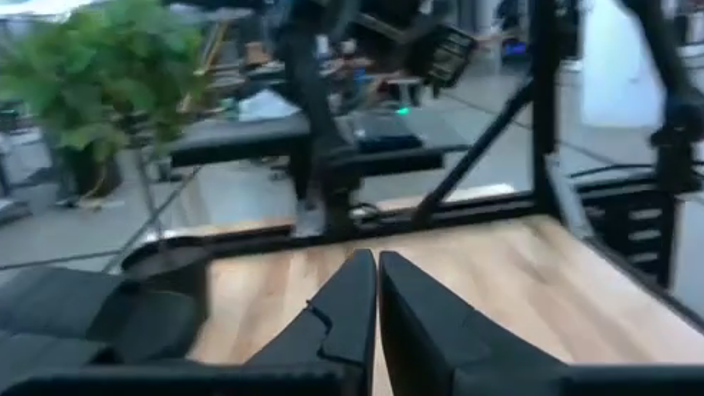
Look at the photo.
Input: Tell me if the slides located at (73, 320) is beyond 55 centimetres from the camera. True or false?
Output: false
Input: Estimate the distance between the camera and the surface at (365, 318). No need to be exact. Write numbers in words.
Output: seven centimetres
Input: What distance is there between the slides located at (73, 320) and the surface at (537, 273)? No need to be exact. Write numbers in words.
Output: forty-five centimetres
Input: What's the length of the vector from the surface at (163, 380) to the surface at (109, 335)? No need to be exact. Write numbers in words.
Output: twenty-seven centimetres
Input: Give me the range from the camera to the surface at (294, 308). No need to be exact. Write numbers in words.
Output: fifty-three centimetres
Input: need distance the surface at (428, 256) to the surface at (294, 308)
No need to be exact. Write numbers in words.
Output: eighteen centimetres
